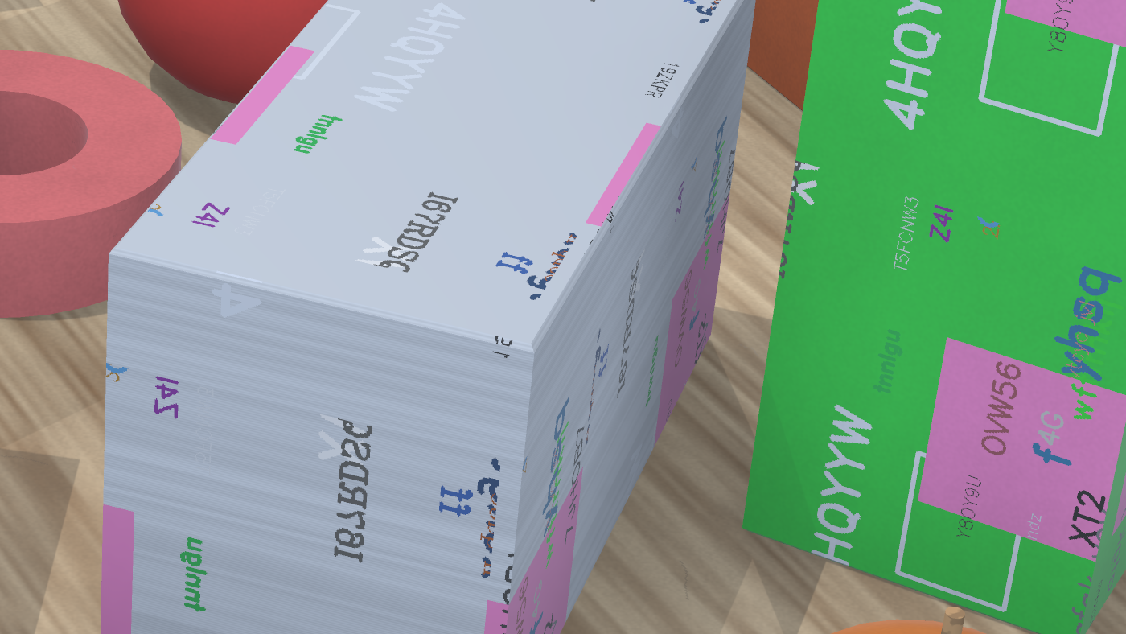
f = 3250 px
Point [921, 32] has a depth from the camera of 18.7 inches.
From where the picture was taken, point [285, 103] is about 19.2 inches away.
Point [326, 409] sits 17.7 inches from the camera.
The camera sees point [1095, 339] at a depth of 19.1 inches.
